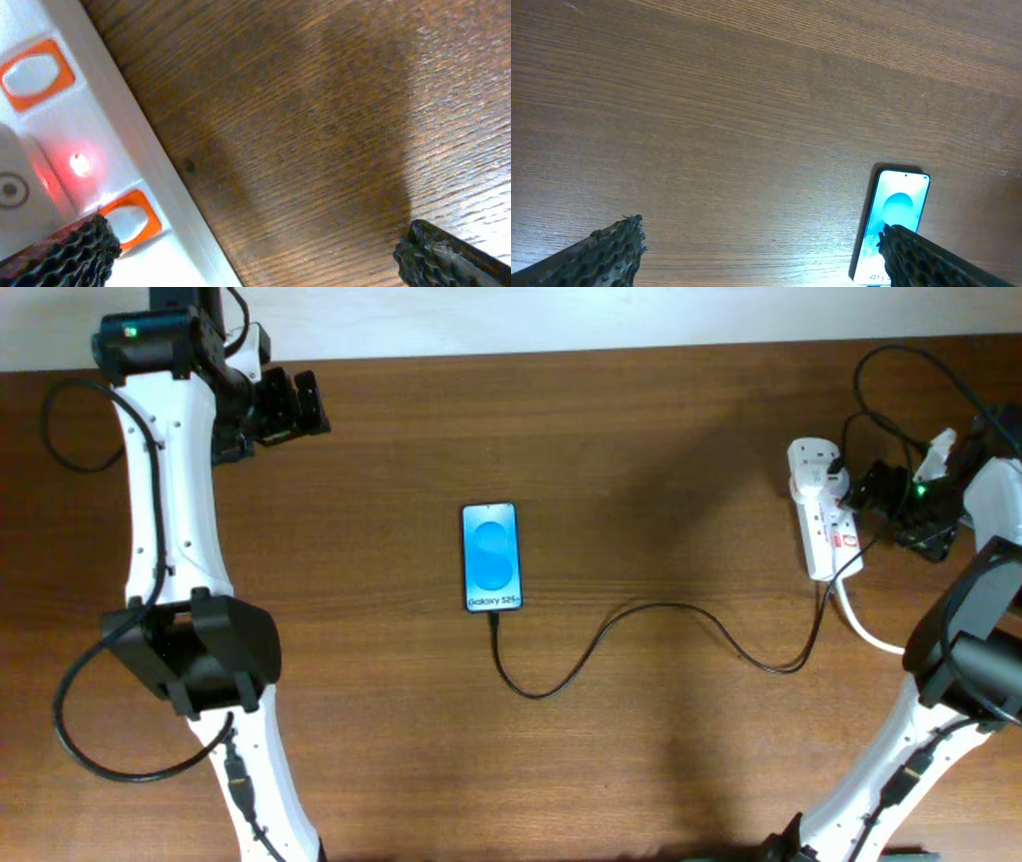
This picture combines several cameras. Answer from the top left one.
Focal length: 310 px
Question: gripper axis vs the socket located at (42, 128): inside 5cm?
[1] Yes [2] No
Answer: 2

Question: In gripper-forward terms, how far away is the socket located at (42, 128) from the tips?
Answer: 1.3cm

